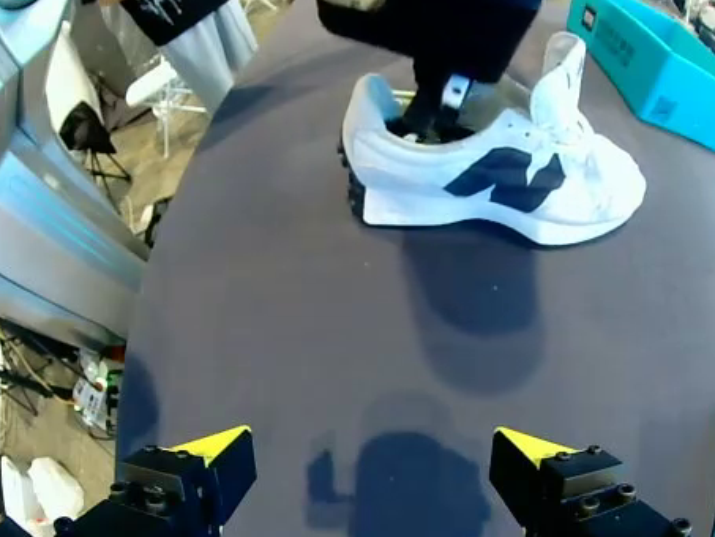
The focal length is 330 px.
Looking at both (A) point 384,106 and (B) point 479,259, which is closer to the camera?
(A) point 384,106

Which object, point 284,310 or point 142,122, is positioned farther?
point 142,122

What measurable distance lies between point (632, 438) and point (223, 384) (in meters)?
0.356

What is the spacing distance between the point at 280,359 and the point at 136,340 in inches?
6.91

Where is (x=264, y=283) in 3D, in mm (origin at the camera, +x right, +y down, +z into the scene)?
(-84, 12, 292)

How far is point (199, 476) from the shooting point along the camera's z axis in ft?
0.229

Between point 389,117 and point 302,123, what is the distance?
18.7 centimetres

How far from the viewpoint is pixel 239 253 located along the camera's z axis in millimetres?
312

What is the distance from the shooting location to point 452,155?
21.5 centimetres

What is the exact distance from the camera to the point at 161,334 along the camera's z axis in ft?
0.947

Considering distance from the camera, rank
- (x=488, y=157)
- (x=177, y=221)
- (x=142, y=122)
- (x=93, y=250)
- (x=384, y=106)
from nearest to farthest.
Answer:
(x=488, y=157)
(x=384, y=106)
(x=177, y=221)
(x=93, y=250)
(x=142, y=122)

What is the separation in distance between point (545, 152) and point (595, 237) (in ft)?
0.401

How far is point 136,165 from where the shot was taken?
1765 mm

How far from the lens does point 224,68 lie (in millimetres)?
833

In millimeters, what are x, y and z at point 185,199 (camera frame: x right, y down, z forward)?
(-210, -90, 365)

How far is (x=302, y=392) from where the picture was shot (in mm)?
244

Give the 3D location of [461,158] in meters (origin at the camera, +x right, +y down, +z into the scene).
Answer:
(0.071, -0.078, 0.215)

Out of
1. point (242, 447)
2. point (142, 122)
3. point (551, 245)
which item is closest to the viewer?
point (242, 447)

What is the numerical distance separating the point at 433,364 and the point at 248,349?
15.3 centimetres

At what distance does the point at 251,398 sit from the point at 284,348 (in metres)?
0.051

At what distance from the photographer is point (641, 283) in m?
0.234

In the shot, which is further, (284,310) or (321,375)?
(284,310)

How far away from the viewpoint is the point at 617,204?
219 mm
